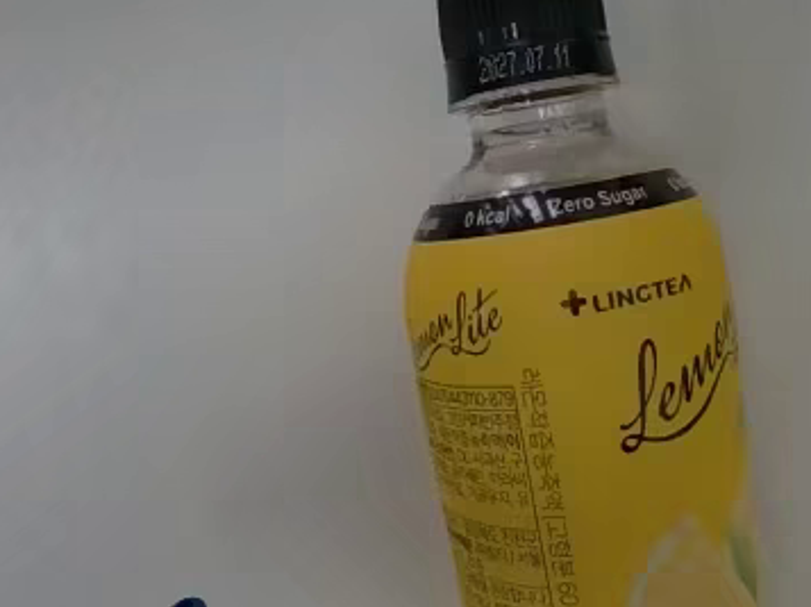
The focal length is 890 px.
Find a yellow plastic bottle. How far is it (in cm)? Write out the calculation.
Pixel: (598, 580)
Edges: (443, 517), (745, 466)
Size in the image = sqrt((745 - 443)^2 + (517 - 466)^2) = 306 px
Actual size: about 5.8 cm
Distance from the camera = focal length * actual size / size in the image = 890 * 5.8 / 306 = 16.9 cm
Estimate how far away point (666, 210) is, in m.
0.153
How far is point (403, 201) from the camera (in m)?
0.202
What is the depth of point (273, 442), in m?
0.211
